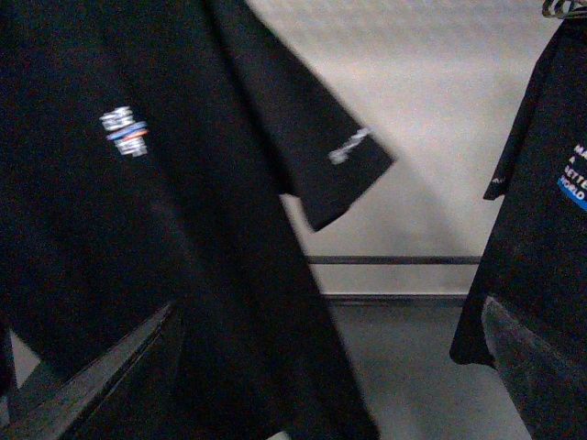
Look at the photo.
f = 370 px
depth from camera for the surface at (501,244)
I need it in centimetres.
75.4
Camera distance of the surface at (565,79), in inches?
23.2
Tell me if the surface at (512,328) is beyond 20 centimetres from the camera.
No
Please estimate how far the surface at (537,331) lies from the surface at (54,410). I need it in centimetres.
9.9
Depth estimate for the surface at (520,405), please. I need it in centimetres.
8.6
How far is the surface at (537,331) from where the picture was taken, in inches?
3.2
